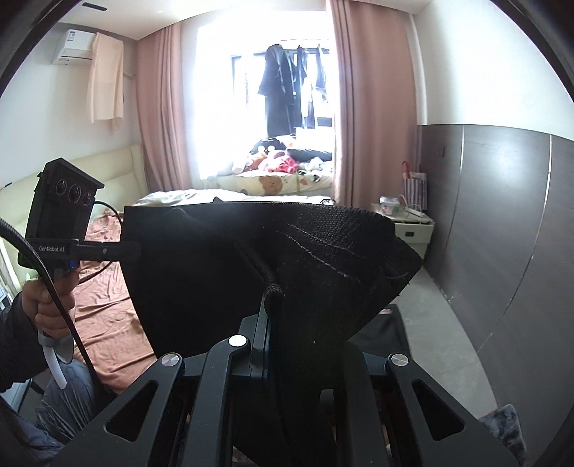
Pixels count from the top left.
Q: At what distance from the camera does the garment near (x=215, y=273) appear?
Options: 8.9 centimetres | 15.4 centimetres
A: 15.4 centimetres
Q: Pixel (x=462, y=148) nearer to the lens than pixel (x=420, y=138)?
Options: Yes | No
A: Yes
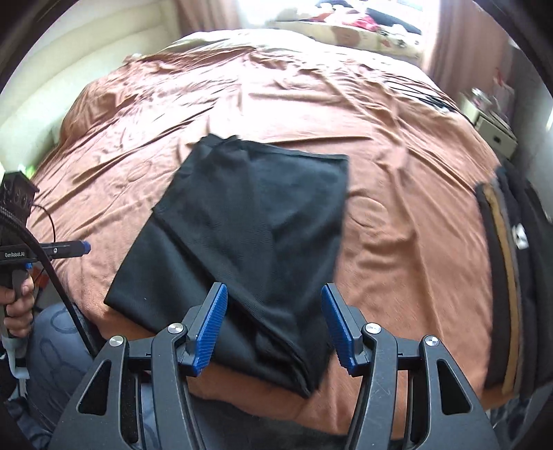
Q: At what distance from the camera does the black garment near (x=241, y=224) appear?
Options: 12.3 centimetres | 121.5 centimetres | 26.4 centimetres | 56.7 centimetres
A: 26.4 centimetres
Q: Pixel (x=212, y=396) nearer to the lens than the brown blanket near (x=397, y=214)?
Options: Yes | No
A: Yes
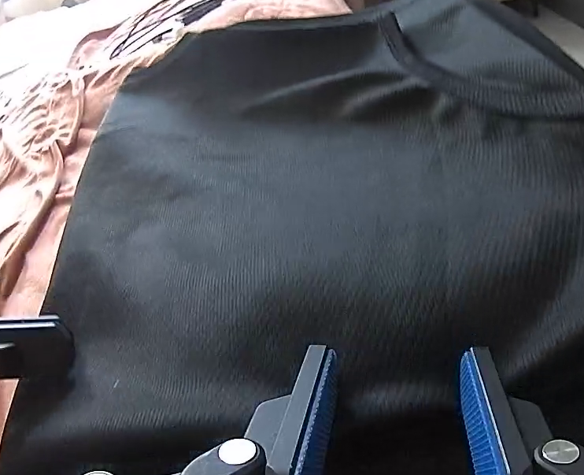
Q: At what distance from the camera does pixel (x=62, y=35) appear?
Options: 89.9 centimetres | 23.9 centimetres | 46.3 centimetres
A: 89.9 centimetres
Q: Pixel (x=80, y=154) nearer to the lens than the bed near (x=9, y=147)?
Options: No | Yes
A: Yes
